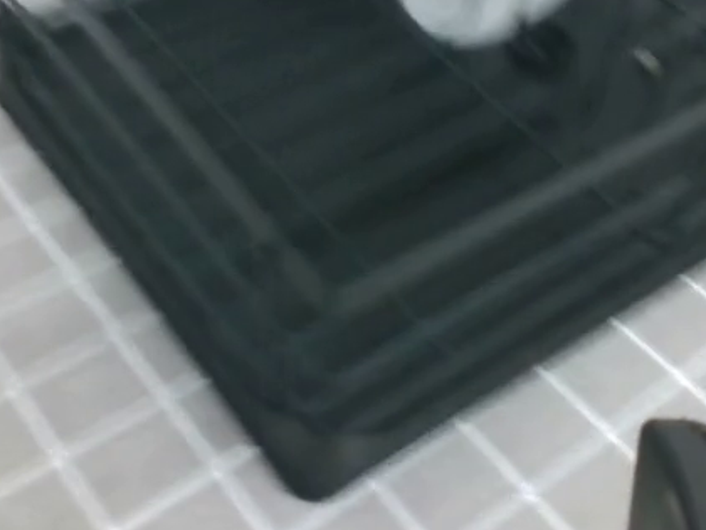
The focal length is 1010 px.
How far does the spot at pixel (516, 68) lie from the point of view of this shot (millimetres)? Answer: 596 mm
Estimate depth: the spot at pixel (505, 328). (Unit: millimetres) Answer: 461 mm
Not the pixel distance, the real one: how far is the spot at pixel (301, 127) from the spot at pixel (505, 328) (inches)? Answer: 7 in
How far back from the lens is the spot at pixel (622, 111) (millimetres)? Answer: 575 mm
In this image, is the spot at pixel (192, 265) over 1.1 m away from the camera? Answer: No
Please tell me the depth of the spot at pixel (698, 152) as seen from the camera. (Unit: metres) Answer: 0.55 m
